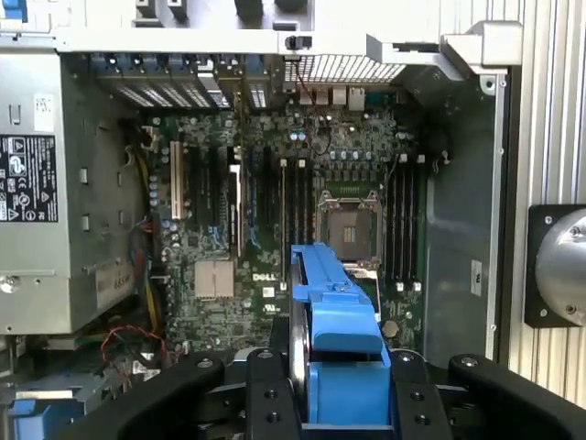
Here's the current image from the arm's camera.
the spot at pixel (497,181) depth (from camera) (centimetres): 28.0
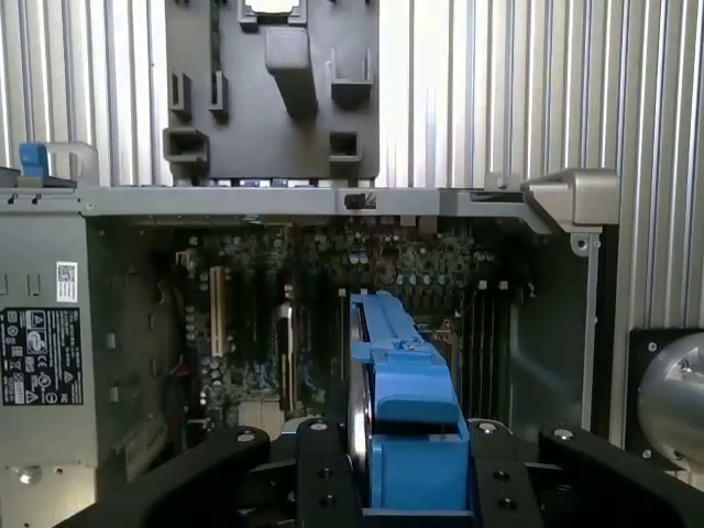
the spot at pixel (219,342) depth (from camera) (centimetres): 40.9
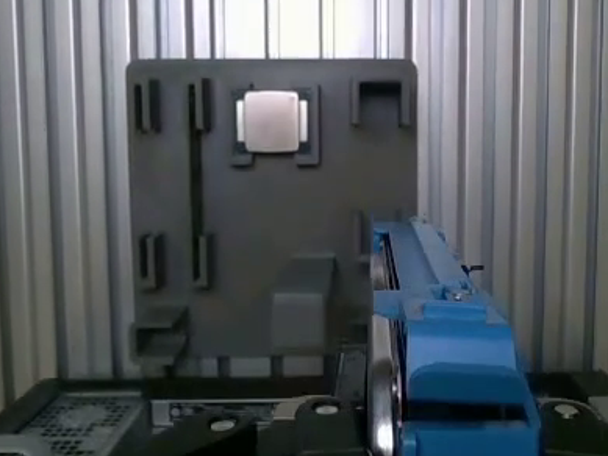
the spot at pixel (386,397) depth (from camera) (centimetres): 11.7
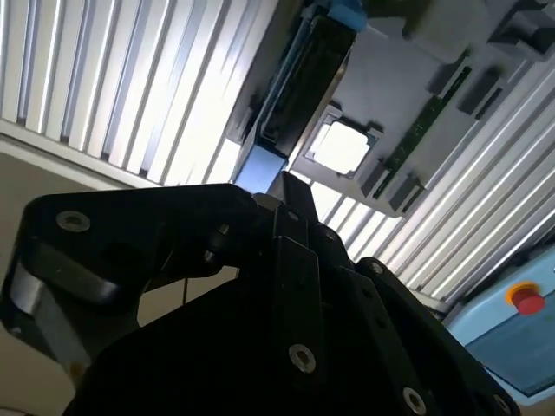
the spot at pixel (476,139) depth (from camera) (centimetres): 33.4
